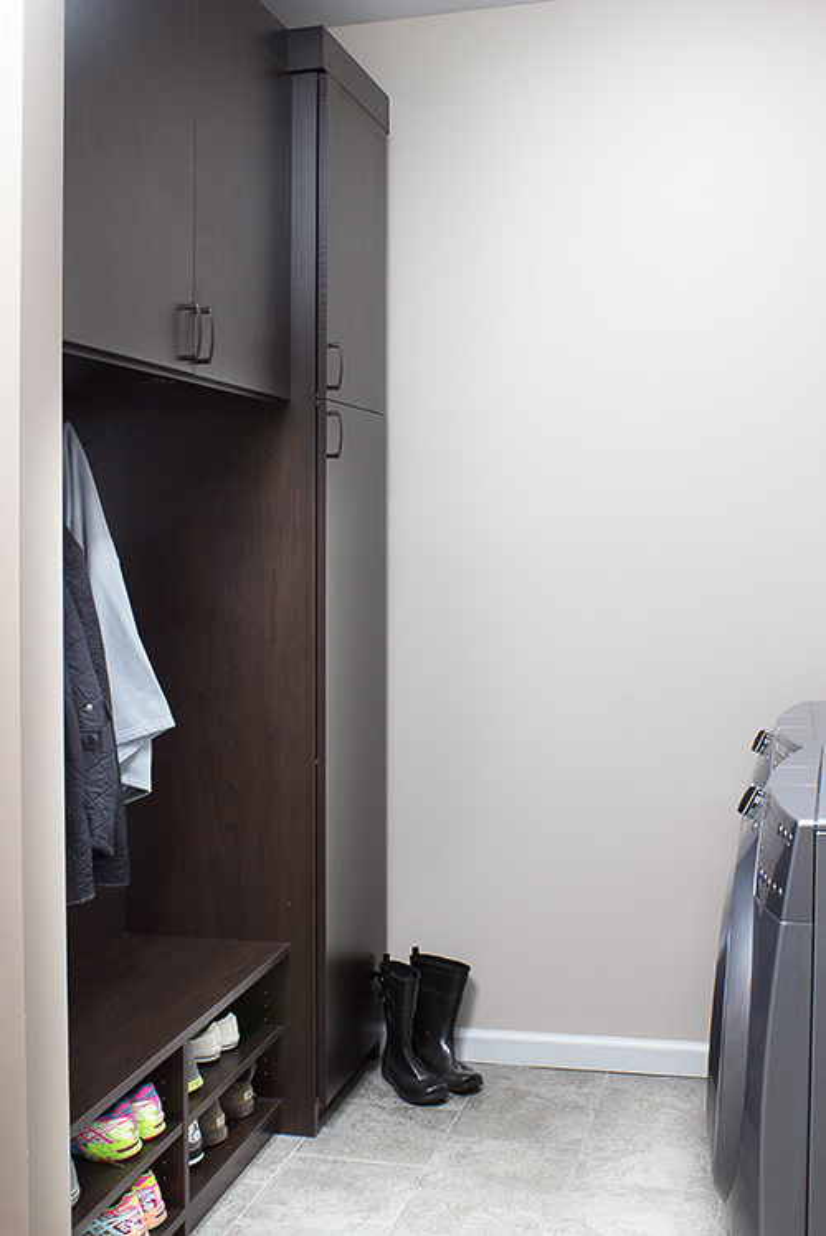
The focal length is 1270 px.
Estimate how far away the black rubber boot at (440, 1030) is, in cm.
293.6
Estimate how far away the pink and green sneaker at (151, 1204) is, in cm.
213.9
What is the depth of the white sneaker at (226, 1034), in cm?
253.7
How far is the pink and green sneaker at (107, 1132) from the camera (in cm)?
207.8
